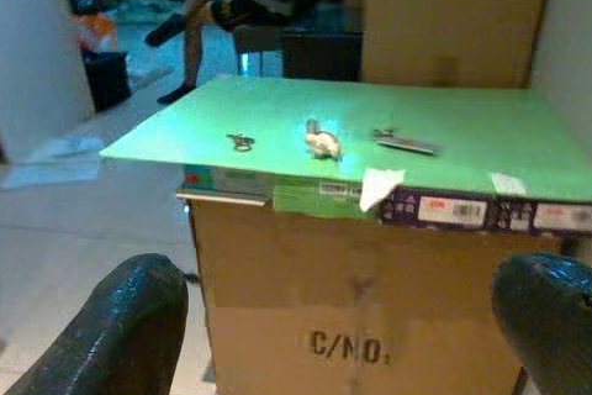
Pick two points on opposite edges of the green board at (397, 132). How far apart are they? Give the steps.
Real size ~ 61.9 cm
Edges: (160, 111), (583, 149)
Apparent size = sqrt((583 - 160)**2 + (149 - 111)**2) = 425 px
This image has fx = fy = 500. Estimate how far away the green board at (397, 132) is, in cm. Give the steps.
Depth = focal length * real size / apparent size = 500 * 61.9 / 425 = 72.8 cm
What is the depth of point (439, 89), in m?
0.92
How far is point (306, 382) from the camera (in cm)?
84.1
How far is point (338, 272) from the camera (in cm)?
69.8
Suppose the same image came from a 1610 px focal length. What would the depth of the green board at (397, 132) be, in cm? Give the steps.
Depth = focal length * real size / apparent size = 1610 * 61.9 / 425 = 234.5 cm
